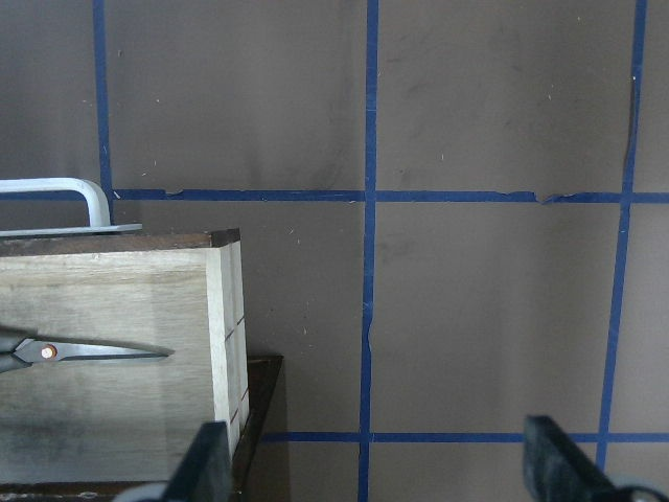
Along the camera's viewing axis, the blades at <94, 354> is 34.3 centimeters out.
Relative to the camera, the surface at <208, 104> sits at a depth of 43.6 centimeters.
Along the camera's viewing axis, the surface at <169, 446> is 34.6 centimeters out.
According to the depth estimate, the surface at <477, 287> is 46.1 centimeters from the camera.
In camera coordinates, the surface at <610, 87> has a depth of 43.5 centimeters.
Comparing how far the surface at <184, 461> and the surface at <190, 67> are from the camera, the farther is the surface at <190, 67>.
